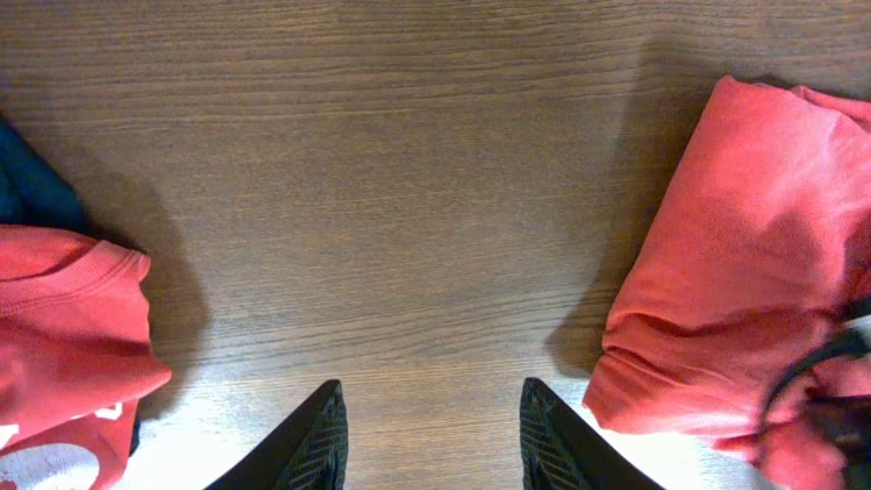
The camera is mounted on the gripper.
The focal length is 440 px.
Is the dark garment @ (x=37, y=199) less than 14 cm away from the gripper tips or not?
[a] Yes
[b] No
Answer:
b
